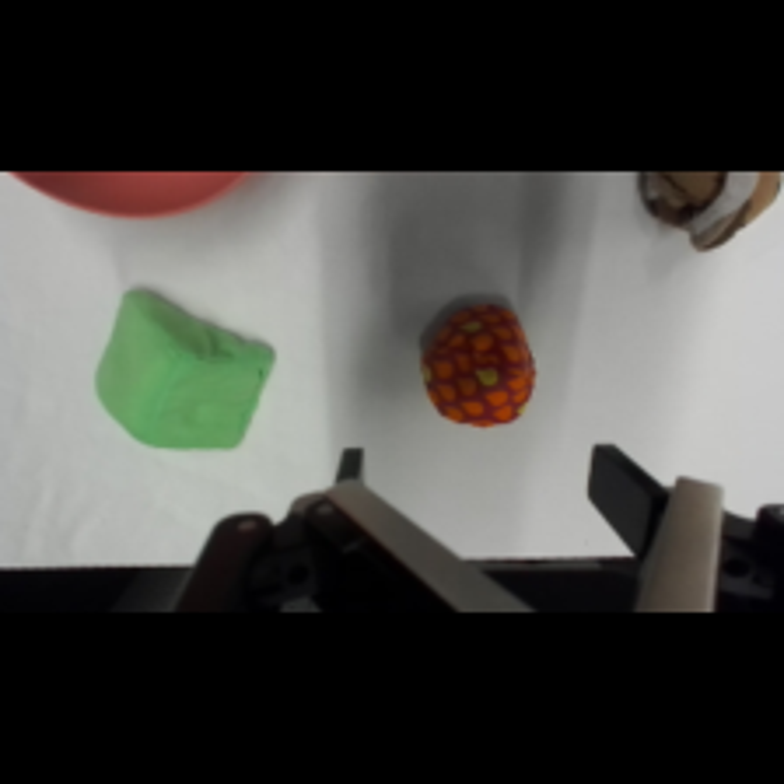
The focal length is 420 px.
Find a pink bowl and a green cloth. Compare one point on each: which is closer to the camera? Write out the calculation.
Pink bowl: at (124, 194), depth ≈ 21.0 cm
Green cloth: at (173, 379), depth ≈ 24.1 cm
Comparison: 21.0 < 24.1
Answer: pink bowl
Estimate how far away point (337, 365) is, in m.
0.285
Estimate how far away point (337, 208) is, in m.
0.250
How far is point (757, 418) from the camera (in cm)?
30.0
